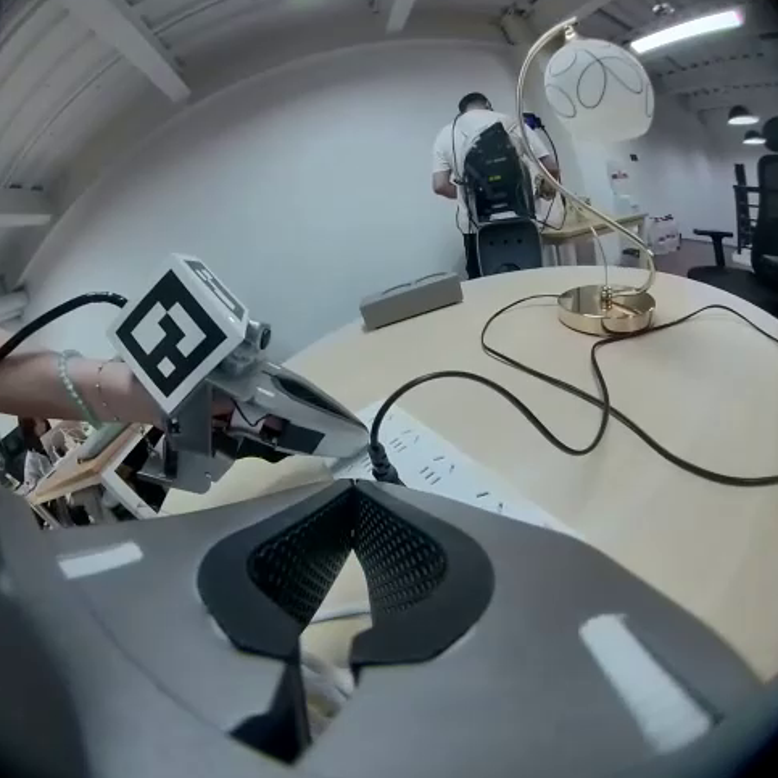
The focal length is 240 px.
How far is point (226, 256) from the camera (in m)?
1.31
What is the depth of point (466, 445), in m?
0.19
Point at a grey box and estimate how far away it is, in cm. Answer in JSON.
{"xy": [435, 290], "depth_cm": 49.6}
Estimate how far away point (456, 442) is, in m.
0.20
